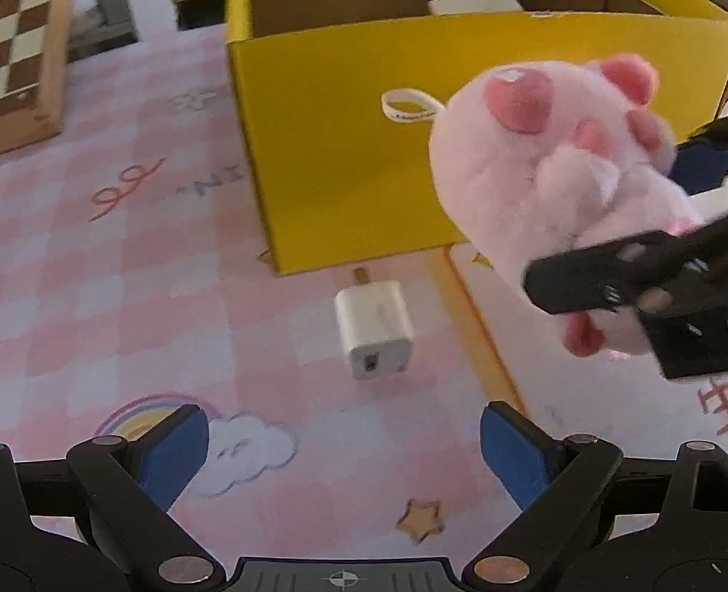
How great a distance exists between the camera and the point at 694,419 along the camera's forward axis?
0.195 meters

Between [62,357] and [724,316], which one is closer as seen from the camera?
[724,316]

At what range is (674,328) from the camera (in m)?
0.096

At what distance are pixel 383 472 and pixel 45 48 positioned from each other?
1.265 ft

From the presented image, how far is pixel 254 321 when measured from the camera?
23.8 cm

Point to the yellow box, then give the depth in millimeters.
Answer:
(344, 157), 208 millimeters

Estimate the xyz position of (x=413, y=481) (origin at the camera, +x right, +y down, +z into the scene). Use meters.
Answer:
(0.018, 0.068, 0.189)

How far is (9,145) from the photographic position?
0.342 metres

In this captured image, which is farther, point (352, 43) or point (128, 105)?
point (128, 105)

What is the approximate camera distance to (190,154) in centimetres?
32.4

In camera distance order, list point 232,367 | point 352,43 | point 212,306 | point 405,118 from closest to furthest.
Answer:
point 352,43 < point 405,118 < point 232,367 < point 212,306

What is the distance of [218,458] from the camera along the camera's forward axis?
0.196 metres

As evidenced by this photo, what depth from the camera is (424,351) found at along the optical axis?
0.735 ft

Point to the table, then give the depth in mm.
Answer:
[55, 253], 273 mm

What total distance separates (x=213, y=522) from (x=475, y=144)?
0.516 ft

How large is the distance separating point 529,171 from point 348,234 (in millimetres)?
109

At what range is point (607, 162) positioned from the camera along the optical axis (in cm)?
13.9

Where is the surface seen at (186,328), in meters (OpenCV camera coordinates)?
(-0.081, 0.015, 0.236)

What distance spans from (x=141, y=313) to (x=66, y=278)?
5.9 cm
